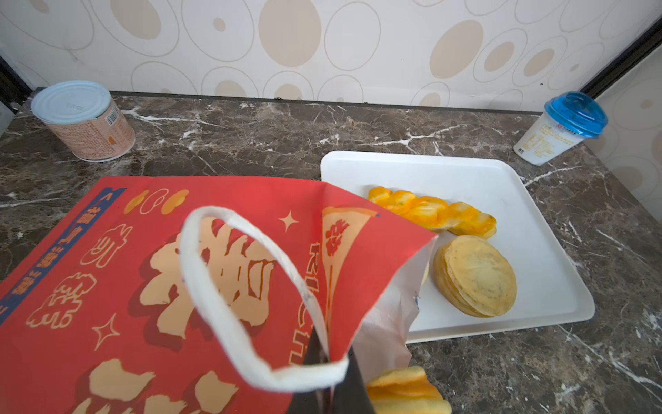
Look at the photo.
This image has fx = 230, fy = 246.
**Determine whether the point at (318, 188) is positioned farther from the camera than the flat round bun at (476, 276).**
no

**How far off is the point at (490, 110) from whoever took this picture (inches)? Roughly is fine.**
22 inches

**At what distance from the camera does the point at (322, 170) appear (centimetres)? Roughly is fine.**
36 centimetres

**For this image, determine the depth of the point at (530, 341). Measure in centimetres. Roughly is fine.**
30 centimetres

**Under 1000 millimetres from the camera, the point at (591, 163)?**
yes

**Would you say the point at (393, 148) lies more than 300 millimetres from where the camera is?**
yes

